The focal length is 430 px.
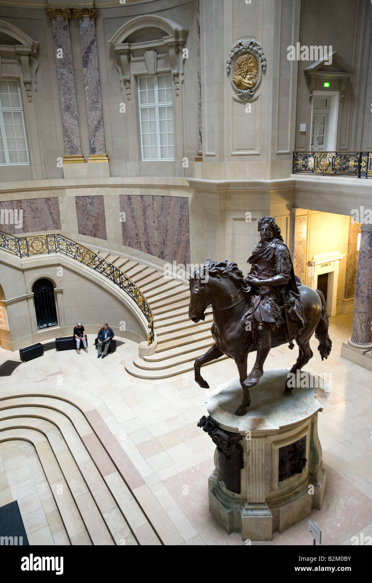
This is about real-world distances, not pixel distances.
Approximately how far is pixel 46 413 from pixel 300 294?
656 cm

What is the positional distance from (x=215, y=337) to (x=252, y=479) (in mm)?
2027

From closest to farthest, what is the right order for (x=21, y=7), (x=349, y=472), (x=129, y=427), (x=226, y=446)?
(x=226, y=446), (x=349, y=472), (x=129, y=427), (x=21, y=7)

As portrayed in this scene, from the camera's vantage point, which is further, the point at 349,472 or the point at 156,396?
the point at 156,396

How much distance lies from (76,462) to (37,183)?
1066 cm

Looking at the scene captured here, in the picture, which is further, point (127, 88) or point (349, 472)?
point (127, 88)

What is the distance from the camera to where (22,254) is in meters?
13.6

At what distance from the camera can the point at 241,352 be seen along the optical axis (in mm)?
5922

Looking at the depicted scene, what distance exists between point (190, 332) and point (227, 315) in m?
6.77

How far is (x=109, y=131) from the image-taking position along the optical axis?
15773 mm

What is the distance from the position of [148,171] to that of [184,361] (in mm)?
7669

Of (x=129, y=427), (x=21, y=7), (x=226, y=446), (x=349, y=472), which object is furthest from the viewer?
(x=21, y=7)

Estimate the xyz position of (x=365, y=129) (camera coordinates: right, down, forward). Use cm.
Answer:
(577, -519, 1394)

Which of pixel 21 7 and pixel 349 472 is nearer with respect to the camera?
pixel 349 472

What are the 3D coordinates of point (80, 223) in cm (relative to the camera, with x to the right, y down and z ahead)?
(-397, -254, 1631)

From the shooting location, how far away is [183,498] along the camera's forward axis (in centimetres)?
698

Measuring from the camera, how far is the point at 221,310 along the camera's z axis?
18.7ft

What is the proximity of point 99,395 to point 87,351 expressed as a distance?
2953 millimetres

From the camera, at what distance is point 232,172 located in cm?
1232

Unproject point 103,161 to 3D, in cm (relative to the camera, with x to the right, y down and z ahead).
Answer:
(-303, -475, 1591)

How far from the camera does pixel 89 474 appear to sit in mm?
7832

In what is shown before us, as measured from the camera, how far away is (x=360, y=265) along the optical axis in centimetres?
1105

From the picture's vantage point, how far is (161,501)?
22.8 feet
